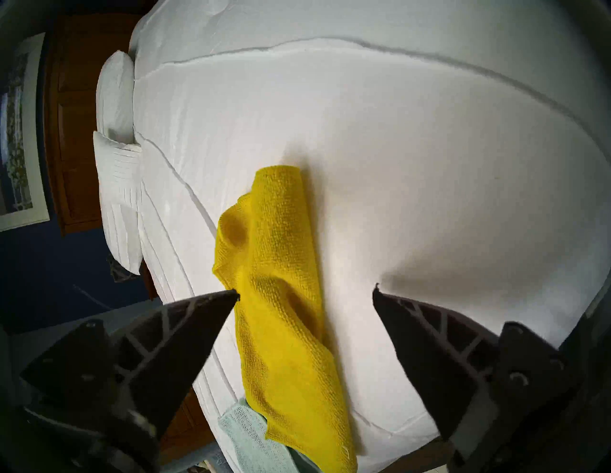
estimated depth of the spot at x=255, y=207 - 15.5 centimeters
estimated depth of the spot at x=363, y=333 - 14.1 centimeters
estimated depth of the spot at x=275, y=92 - 17.4 centimeters
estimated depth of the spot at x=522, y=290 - 8.3 centimeters
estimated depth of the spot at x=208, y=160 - 30.5 centimeters
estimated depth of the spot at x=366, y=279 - 13.3 centimeters
